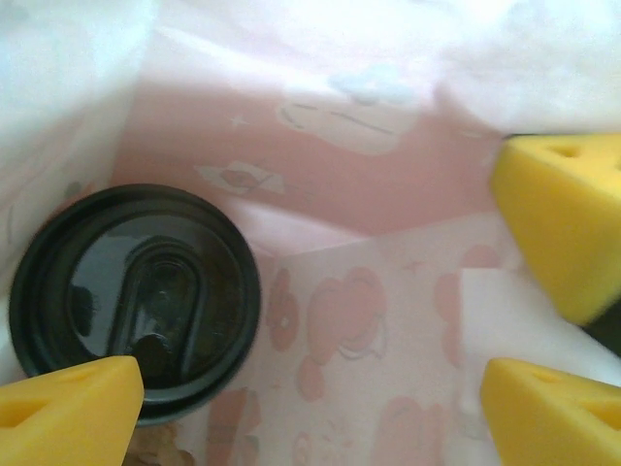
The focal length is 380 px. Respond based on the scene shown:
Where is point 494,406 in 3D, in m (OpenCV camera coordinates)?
(0.044, 0.040, 0.089)

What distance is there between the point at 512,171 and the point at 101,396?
101 millimetres

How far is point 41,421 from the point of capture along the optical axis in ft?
0.205

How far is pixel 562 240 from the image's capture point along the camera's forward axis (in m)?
0.074

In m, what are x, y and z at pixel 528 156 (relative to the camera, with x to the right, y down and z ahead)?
(0.047, -0.016, 0.081)

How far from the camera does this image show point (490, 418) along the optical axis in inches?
3.56

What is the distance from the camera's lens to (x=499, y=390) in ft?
0.283

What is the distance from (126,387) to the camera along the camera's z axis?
0.087 metres

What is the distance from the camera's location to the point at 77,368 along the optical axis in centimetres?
8.3

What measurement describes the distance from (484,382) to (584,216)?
0.159 ft

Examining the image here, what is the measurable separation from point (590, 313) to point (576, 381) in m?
0.014

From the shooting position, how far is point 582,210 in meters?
0.067

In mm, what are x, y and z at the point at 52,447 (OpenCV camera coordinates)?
(-43, 36, 64)

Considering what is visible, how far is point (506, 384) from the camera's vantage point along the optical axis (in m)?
0.083

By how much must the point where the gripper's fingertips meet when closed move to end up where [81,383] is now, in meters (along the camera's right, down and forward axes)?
(-0.046, -0.005, -0.018)

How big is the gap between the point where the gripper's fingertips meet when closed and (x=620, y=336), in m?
0.065

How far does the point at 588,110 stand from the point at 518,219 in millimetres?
27

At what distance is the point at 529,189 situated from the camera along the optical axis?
8.1 centimetres

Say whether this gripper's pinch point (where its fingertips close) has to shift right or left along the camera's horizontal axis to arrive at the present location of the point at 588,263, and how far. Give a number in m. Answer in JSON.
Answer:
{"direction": "right", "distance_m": 0.050}
